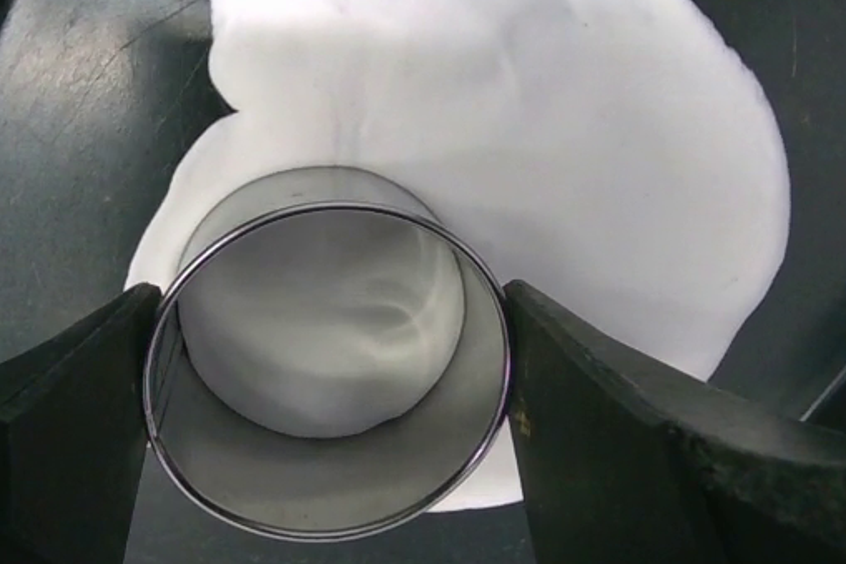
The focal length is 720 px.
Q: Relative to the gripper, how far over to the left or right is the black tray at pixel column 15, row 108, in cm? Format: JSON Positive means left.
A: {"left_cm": 6.5}
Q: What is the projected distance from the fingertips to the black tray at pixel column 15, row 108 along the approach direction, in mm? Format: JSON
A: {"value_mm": 30}
